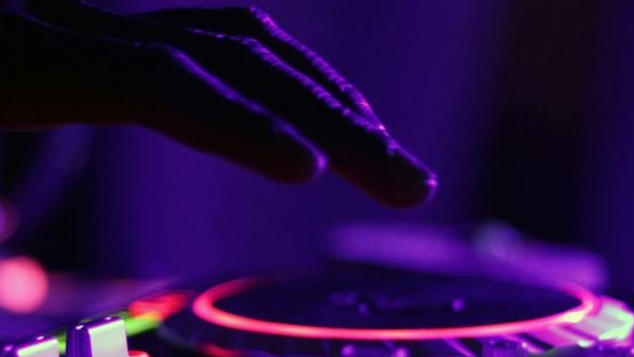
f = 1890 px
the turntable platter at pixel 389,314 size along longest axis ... 6.4 inches.
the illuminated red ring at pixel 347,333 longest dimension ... 5.4 inches.
